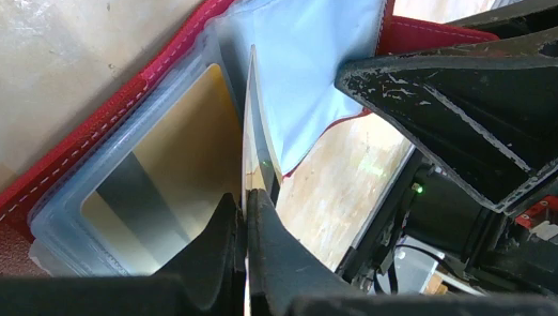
farther from viewpoint the point at (135, 90) vs the point at (206, 266) = the point at (135, 90)
farther from viewpoint the point at (405, 44) vs the point at (259, 228) = the point at (405, 44)
depth at the point at (62, 167) = 10.7 centimeters
